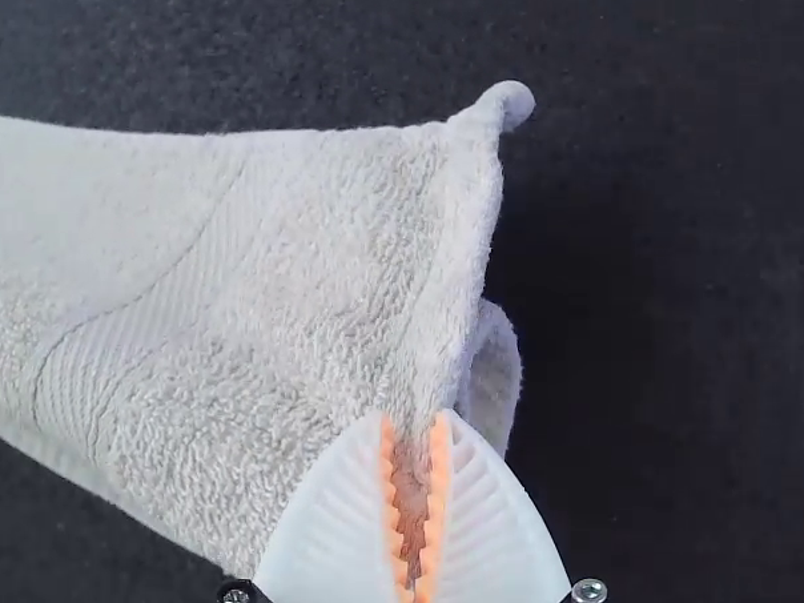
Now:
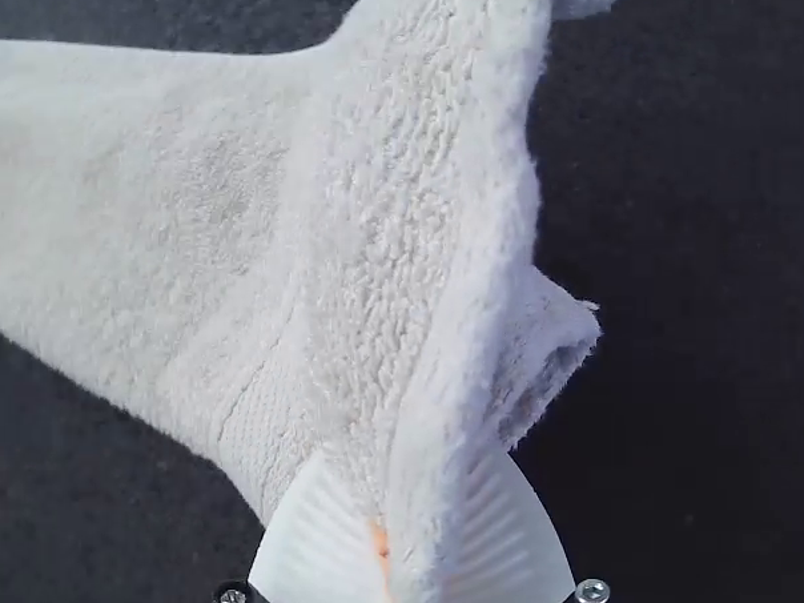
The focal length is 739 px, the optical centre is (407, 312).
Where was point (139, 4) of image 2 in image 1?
[21, 75]
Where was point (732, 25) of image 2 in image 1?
[594, 34]
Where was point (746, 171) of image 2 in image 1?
[608, 197]
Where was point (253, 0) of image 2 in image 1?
[117, 64]
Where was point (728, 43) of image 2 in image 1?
[589, 54]
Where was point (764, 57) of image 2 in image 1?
[631, 65]
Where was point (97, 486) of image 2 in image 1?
[22, 550]
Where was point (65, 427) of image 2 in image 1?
out of view
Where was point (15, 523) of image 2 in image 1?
out of view
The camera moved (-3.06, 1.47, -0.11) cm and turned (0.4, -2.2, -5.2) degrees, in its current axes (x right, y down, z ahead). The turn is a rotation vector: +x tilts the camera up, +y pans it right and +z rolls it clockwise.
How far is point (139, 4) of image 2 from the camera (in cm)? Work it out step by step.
Match in image 1: (21, 75)
Lens distortion: too large to triangulate
Depth ≈ 24.6 cm
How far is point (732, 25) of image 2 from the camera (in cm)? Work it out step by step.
Match in image 1: (594, 34)
Lens distortion: too large to triangulate
Depth ≈ 17.5 cm
